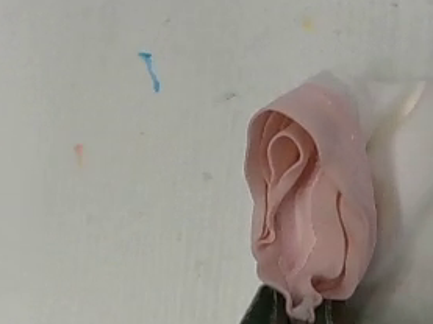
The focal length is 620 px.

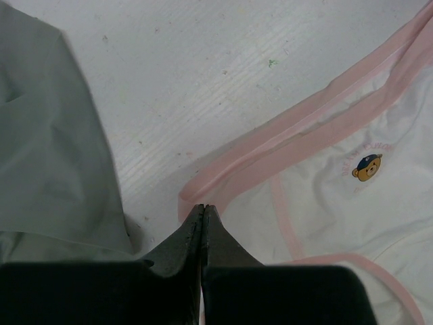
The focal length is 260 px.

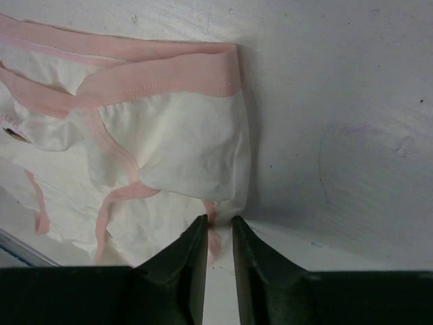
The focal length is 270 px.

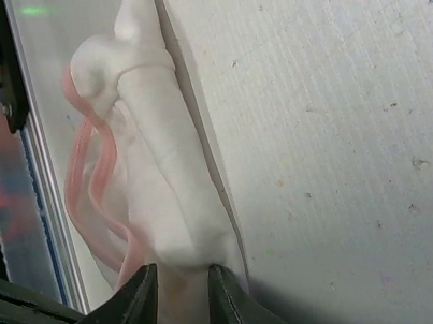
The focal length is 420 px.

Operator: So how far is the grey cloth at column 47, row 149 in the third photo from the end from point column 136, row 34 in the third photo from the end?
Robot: 3.8 inches
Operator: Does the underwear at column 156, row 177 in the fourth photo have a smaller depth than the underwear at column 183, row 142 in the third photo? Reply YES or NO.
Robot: NO
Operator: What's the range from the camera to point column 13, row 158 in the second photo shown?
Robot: 6.5 inches
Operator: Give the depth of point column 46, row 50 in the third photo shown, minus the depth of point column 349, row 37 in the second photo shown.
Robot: -1.6 inches
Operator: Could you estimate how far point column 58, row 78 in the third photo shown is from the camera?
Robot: 5.9 inches
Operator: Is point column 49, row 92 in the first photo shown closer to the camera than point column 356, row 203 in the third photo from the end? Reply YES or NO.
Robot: NO
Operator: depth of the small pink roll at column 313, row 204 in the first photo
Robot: 5.4 inches
